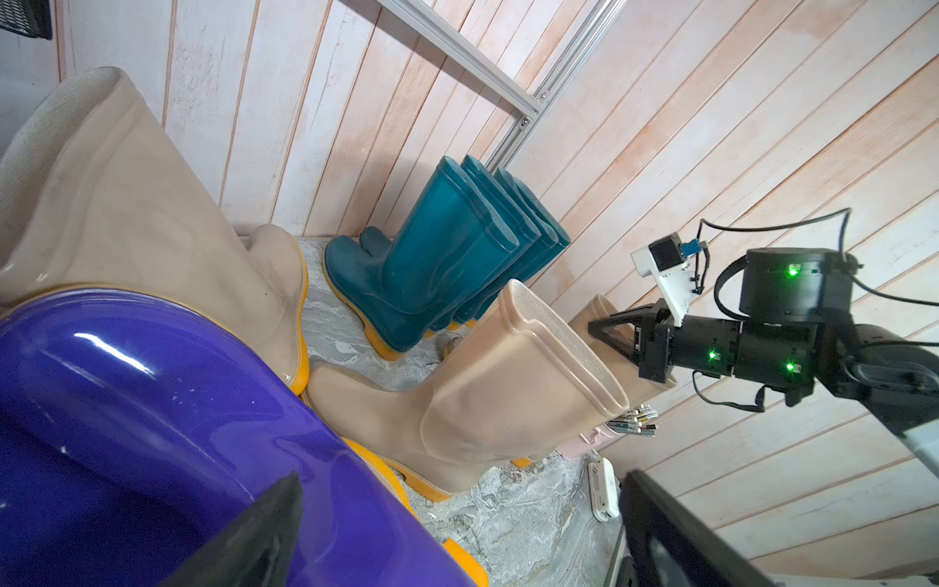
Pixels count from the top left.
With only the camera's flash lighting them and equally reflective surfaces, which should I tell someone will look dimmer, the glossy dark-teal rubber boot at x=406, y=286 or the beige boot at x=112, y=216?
the glossy dark-teal rubber boot

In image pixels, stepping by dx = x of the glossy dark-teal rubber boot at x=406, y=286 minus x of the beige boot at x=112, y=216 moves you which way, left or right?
right

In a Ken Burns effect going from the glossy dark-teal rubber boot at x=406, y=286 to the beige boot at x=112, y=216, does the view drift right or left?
left

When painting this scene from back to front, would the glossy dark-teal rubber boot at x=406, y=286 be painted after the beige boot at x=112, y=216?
no

